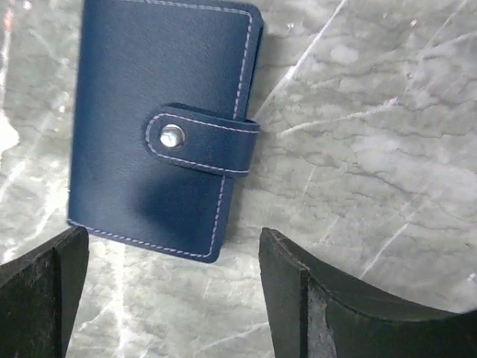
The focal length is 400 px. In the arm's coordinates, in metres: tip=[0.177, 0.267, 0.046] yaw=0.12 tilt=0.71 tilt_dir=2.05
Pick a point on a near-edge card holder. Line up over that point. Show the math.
Near-edge card holder: at (163, 129)
Going straight down, the gripper lands at: (189, 224)
Offset right in the image: about -0.009 m
Offset up in the image: about 0.039 m
Image right, in the arm's axes = (cos(yaw), sin(yaw)) = (cos(0.12), sin(0.12)) = (0.993, 0.120)
Image up, in the arm's axes = (-sin(yaw), cos(yaw)) = (-0.120, 0.993)
Move = offset right * image right + offset up * image up = -0.009 * (0.993, 0.120) + 0.039 * (-0.120, 0.993) = (-0.014, 0.038) m
New position = tip + move = (0.177, 0.267) + (-0.014, 0.038) = (0.163, 0.305) m
Distance to move = sqrt((-0.014)^2 + 0.038^2) = 0.040 m
Lined up before moving (within 0.02 m)? 0.040 >= 0.02, so no
